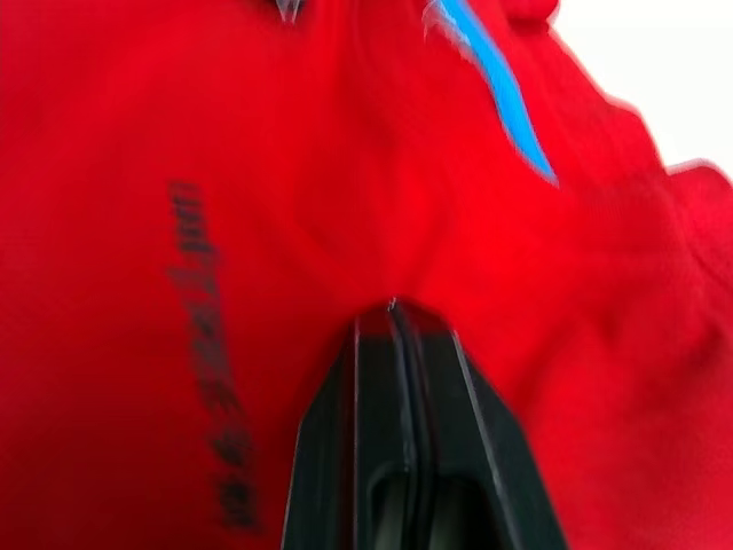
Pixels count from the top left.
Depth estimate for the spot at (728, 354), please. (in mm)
The depth is 105 mm.

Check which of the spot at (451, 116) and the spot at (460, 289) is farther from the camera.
The spot at (451, 116), it's more distant.

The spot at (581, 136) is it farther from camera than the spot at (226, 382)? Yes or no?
yes

